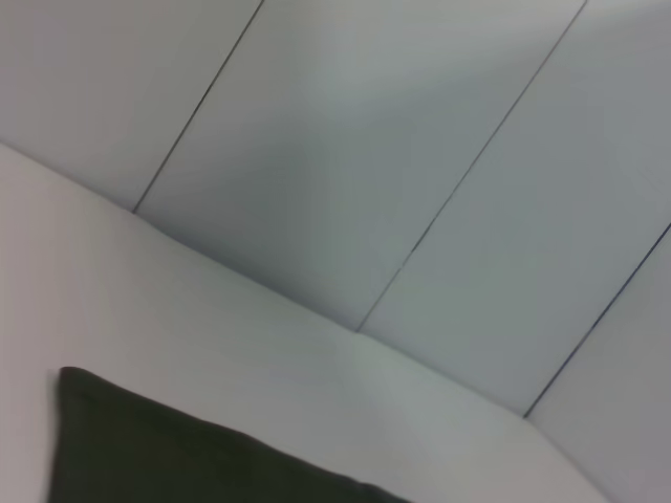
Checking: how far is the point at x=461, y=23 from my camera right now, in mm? 781
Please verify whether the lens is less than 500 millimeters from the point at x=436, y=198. no
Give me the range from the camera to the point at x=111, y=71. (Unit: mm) 698
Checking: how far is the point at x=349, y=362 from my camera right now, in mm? 744
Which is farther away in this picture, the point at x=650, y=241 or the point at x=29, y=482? point at x=650, y=241
